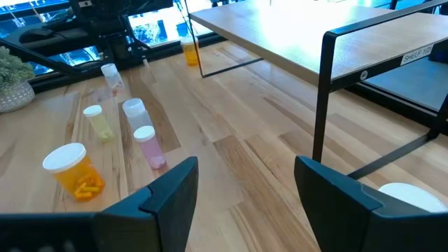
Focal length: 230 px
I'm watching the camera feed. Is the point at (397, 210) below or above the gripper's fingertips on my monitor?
below
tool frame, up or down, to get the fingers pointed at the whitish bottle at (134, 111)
down
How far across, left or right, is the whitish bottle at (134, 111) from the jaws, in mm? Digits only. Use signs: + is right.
-159
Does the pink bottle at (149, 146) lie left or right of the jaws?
left
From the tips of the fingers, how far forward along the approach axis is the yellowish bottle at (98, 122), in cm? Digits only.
25.6
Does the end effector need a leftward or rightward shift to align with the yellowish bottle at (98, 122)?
left
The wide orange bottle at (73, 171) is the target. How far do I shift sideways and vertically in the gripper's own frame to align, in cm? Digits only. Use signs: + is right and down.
(-19.3, 8.6)
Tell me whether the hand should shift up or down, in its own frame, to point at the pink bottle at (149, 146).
down
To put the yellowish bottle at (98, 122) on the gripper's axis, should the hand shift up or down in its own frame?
down
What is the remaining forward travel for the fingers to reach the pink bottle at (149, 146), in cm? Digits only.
17.4
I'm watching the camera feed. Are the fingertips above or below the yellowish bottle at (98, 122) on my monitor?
below
